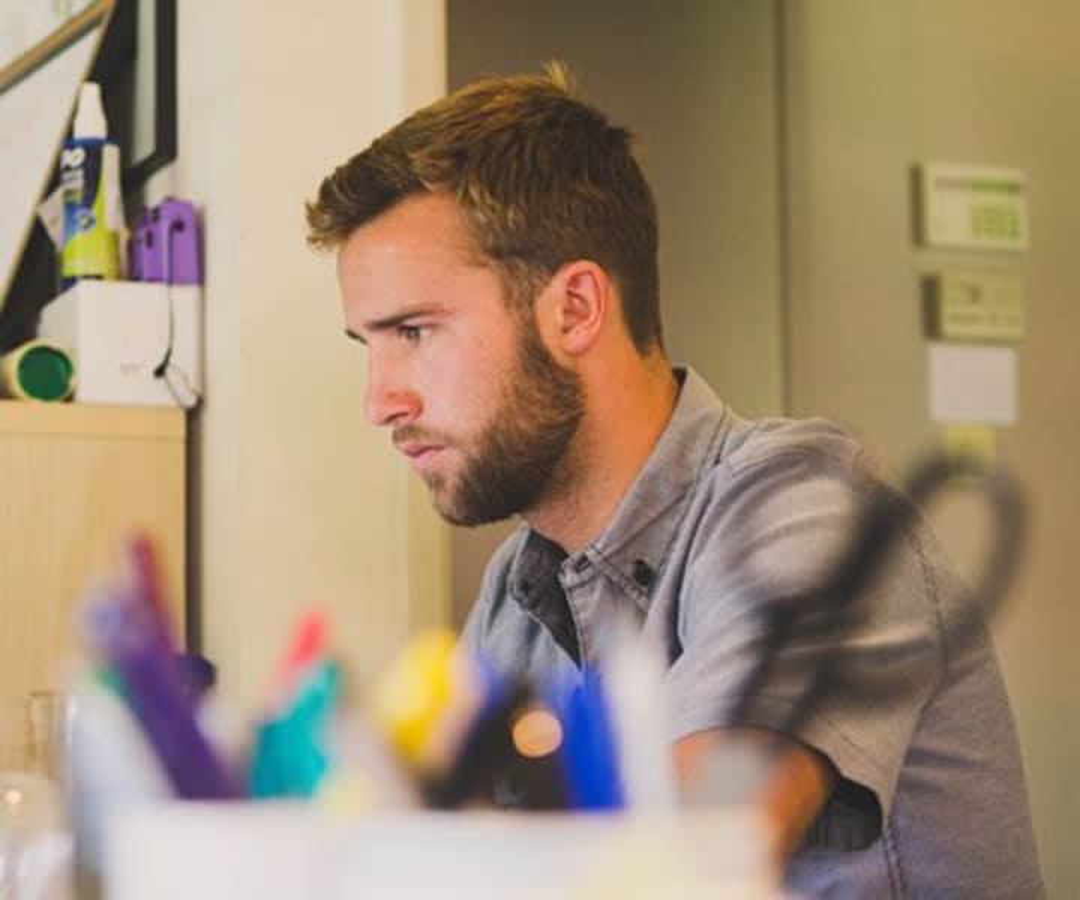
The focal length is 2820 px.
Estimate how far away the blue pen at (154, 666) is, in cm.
53.1
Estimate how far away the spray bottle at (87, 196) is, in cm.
197.1
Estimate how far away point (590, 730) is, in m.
0.544
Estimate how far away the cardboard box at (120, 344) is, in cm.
191.6
